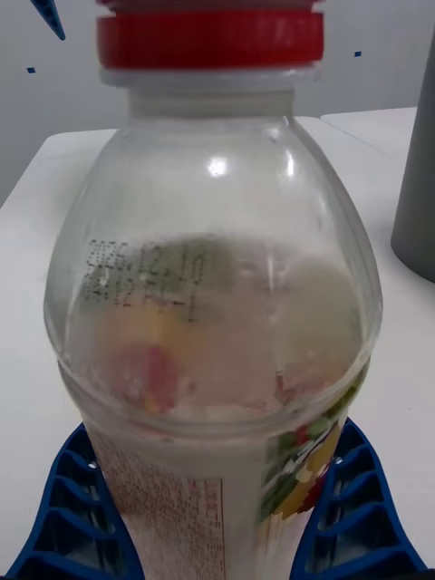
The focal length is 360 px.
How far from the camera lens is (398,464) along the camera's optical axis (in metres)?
0.192

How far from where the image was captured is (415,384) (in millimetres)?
234

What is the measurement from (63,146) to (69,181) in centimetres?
18.8

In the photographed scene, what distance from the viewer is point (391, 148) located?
62.8 cm

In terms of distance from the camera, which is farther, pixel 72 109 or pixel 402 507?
pixel 72 109

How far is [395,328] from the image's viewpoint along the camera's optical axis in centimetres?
27.6

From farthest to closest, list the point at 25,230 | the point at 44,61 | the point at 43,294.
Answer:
the point at 44,61
the point at 25,230
the point at 43,294

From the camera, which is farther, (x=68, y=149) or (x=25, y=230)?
(x=68, y=149)

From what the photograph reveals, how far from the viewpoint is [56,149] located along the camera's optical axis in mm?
640

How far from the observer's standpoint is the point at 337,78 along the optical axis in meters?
1.359

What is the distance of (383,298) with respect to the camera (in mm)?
305

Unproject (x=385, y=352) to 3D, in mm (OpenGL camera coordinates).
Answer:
(124, -44, -256)

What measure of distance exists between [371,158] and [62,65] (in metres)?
1.029

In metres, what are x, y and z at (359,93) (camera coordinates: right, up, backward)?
(0.575, 0.786, -1.391)

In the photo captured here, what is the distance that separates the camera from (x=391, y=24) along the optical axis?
1262 millimetres

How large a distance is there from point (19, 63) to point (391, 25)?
4.217ft

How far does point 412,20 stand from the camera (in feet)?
4.135

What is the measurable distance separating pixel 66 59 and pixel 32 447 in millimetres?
1264

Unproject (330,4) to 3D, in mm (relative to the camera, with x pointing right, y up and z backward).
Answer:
(407, 1007, -1227)

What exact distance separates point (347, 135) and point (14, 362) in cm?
69.5

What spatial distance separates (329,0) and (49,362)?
5.016 ft

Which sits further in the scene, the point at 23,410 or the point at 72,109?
the point at 72,109

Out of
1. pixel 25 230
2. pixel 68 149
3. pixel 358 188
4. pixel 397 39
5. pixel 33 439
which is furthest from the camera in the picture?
pixel 397 39
